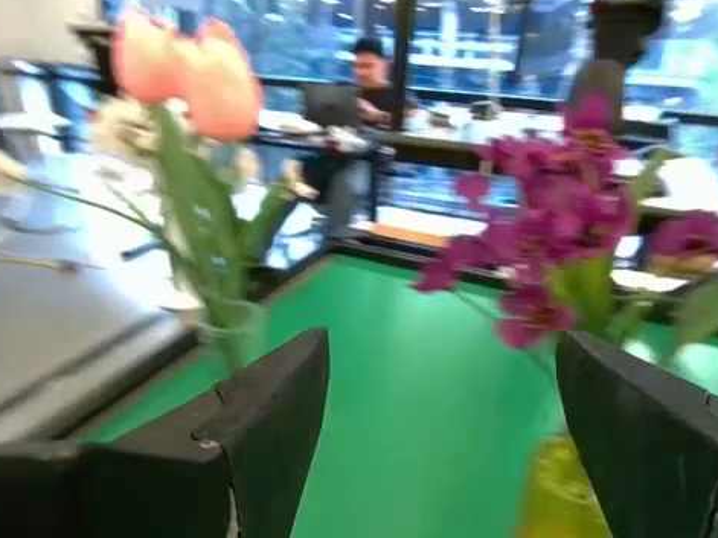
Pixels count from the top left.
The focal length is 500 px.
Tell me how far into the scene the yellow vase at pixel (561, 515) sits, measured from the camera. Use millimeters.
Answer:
287 millimeters
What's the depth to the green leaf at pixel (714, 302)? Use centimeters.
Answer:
22.3 centimeters
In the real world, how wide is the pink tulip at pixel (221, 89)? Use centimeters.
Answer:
3.1 centimeters
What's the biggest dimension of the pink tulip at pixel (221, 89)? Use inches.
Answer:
1.9 inches
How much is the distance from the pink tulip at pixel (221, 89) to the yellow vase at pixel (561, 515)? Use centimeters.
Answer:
29.2 centimeters
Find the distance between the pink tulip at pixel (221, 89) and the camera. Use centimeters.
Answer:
21.7 centimeters
